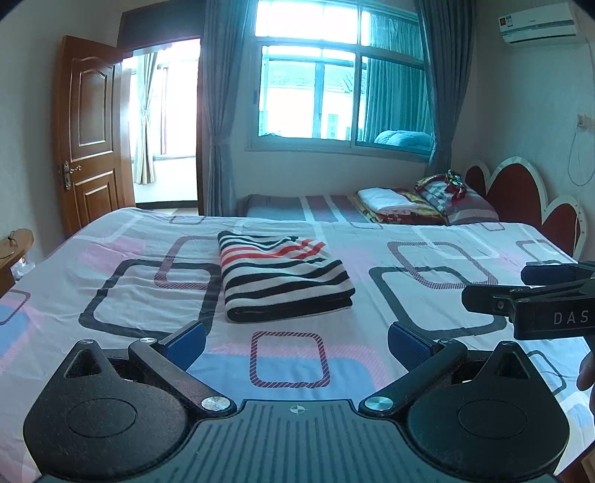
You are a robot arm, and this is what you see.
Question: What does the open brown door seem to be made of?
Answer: The door seems to be made of wood.

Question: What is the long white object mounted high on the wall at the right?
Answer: It is an air conditioner.

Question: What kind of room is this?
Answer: A bedroom

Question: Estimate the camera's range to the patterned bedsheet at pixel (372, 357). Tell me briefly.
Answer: The depth is 0.39 m.

